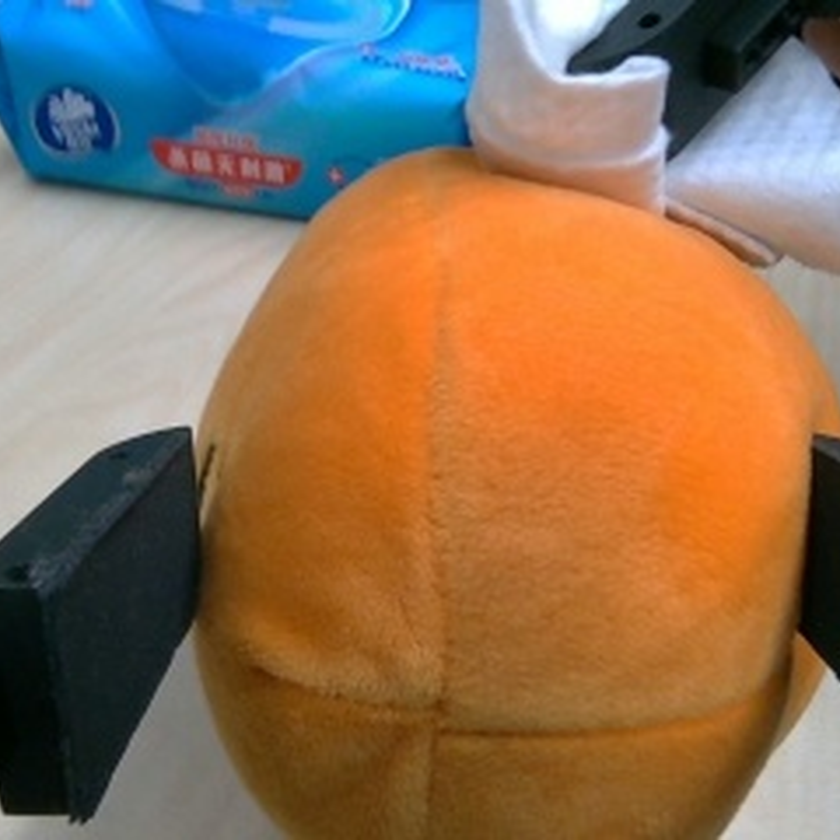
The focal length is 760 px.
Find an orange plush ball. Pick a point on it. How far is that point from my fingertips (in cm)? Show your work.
Where the fingertips would meet: at (484, 471), depth ≈ 11.4 cm
Orange plush ball: at (519, 404), depth ≈ 7.5 cm
Ahead = object depth − fingertip depth = 7.5 − 11.4 = -3.9 cm
Right of the fingertips ≈ 0.0 cm
Down from the fingertips ≈ -0.9 cm
Total distance = √(ahead² + right² + down²) = √((-3.9)² + 0.0² + (-0.9)²) = 4.0 cm
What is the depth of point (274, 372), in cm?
8.8
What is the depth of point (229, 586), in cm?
8.5
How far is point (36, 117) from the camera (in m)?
0.300
